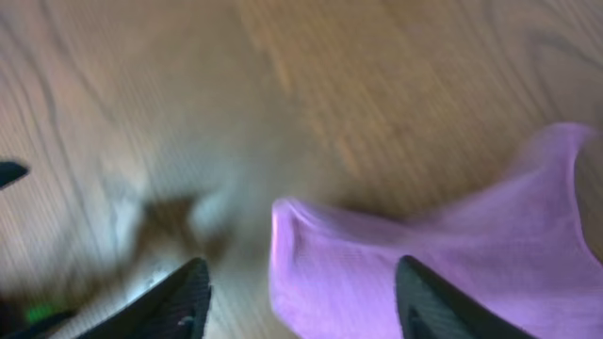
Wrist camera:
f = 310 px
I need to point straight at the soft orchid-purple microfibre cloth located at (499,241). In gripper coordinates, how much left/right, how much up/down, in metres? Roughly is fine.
0.19 right, 0.11 down
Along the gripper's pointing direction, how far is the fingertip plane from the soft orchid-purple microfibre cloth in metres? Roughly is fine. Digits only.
0.17
